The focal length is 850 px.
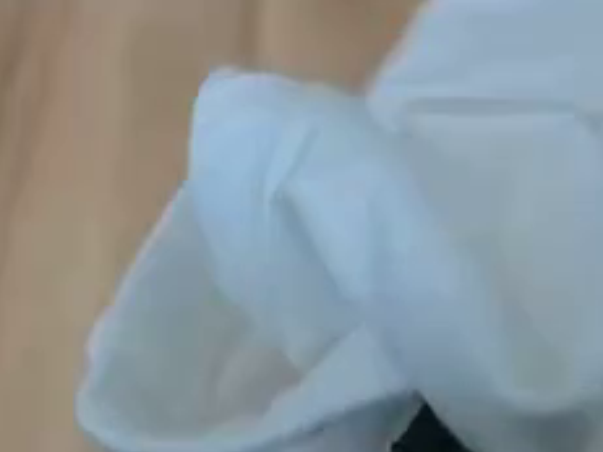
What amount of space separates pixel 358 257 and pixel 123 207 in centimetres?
15.0

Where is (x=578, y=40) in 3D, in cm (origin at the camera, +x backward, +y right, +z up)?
(-16.5, 5.6, 3.8)

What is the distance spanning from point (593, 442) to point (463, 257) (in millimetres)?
29

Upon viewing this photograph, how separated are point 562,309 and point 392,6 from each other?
14.6 centimetres

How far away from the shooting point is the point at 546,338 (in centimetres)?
9.1

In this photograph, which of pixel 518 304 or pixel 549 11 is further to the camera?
pixel 549 11

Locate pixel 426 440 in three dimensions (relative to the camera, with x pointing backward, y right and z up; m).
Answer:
(-0.076, 0.012, -0.019)

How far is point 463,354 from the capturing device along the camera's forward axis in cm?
9.0

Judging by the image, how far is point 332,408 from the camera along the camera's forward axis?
104mm

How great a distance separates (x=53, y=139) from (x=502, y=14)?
144 millimetres

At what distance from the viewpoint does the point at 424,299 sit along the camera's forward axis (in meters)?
0.095

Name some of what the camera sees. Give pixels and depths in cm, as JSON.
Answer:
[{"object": "white garment", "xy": [546, 435], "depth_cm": 7.7}]

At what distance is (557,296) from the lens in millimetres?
96

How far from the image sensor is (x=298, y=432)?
0.354ft

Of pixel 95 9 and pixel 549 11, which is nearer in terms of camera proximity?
pixel 549 11

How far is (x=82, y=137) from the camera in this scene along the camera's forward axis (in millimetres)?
256

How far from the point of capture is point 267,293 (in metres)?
0.124

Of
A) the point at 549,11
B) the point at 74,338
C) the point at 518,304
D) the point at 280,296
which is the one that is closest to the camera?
the point at 518,304
